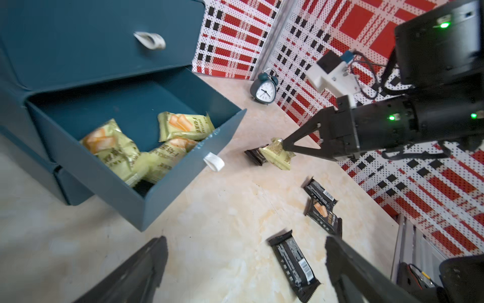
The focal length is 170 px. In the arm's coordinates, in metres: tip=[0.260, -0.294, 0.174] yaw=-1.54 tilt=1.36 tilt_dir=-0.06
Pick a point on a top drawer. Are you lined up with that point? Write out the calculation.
Top drawer: at (105, 39)
Spot straight below the gripper: below the picture
Offset right in the picture ≈ -0.136 m
Offset up in the picture ≈ 0.123 m
Picture right, in the arm's axes = (cos(yaw), sin(yaw)) = (cos(-1.54), sin(-1.54)) = (0.031, -1.000)
Picture up, in the arm's axes = (-sin(yaw), cos(yaw)) = (1.000, 0.031)
Move = offset right × picture right + offset up × picture up = -0.136 × (0.031, -1.000) + 0.123 × (1.000, 0.031) = (0.119, 0.140) m
Goal = tip + move = (0.260, -0.294) + (0.119, 0.140) = (0.379, -0.154) m
Length of the move = √(0.119² + 0.140²) = 0.184 m
Lined up (within 0.02 m)? 0.184 ≥ 0.02, so no
